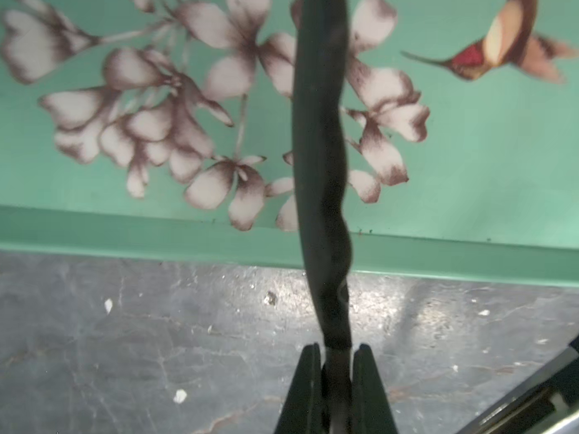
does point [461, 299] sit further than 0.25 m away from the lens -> No
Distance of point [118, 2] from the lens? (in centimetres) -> The depth is 12 cm.
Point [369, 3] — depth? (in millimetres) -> Depth: 109 mm.
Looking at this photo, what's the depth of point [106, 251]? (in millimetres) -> I'd say 133 mm.
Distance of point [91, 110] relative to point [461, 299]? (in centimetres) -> Around 20 cm, point to point.
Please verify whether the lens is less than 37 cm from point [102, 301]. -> Yes
